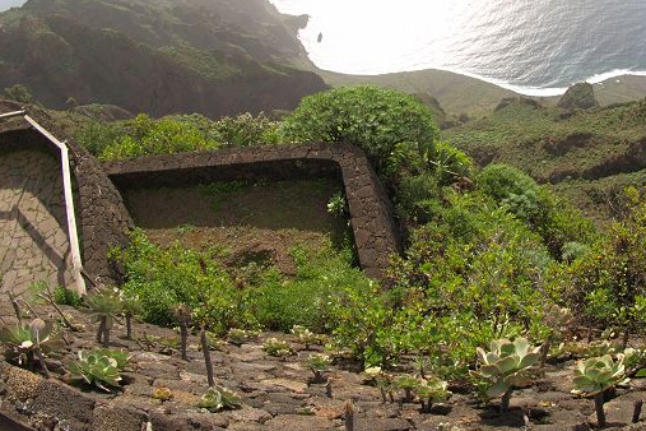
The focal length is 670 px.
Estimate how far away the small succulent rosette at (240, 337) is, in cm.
625.4
